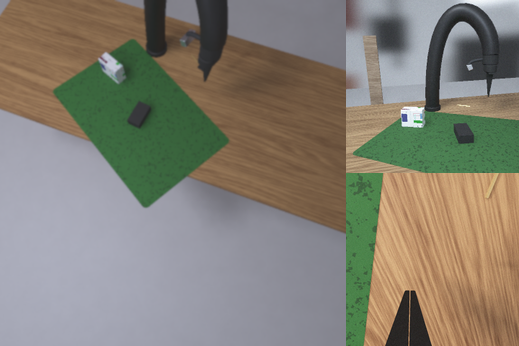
**Question:** Tell me how far into the scene point x=423, y=179 sits, measured from the camera. Report lengths in cm. Tell me briefly.
**Answer:** 19.7cm, roughly.

**Question:** Can you tell if point x=402, y=269 is more than 30cm away from the camera? (Y/N)
**Answer:** N.

**Question:** What depth would a depth sensor at the camera report for point x=514, y=216, in cm? Tell me briefly.
**Answer:** Somewhere near 23.2cm.

**Question:** Find the real distance, not the image one, between point x=367, y=322 and point x=379, y=300. Report lengths in cm. Tell me briefly.
**Answer:** Roughly 4.7cm.

**Question:** How far into the scene is point x=379, y=300, counting from the camera, in cm? Tell me briefly.
**Answer:** That's 24.8cm.

**Question:** Of point x=487, y=342 and point x=367, y=322, which is a longer way from the camera? Tell me briefly.
**Answer:** Looks like point x=487, y=342.

**Question:** Find the distance between point x=487, y=342 and point x=423, y=179. Report lengths in cm. Tell me briefly.
**Answer:** That's roughly 28.5cm.

**Question:** Could you tell me how far apart point x=514, y=216 and point x=402, y=269 really are, in cm? Tell me briefly.
**Answer:** Around 16.2cm.

